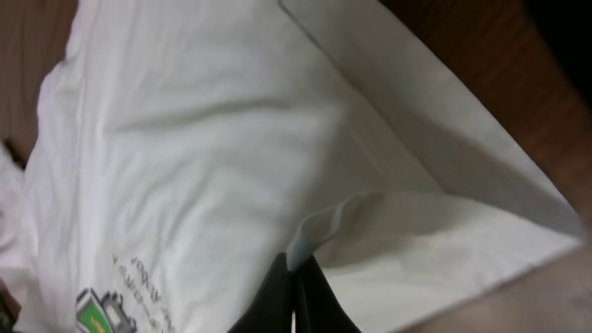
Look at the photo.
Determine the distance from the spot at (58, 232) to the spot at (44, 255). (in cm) around 7.2 centimetres
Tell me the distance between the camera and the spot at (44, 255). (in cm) around 40.1 centimetres
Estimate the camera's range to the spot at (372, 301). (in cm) around 17.2 centimetres
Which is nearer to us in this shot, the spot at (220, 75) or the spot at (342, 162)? the spot at (342, 162)
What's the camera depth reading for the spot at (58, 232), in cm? around 36.4 centimetres
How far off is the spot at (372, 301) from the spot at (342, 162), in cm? around 8.3 centimetres
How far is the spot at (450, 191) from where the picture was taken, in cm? around 13.9 centimetres
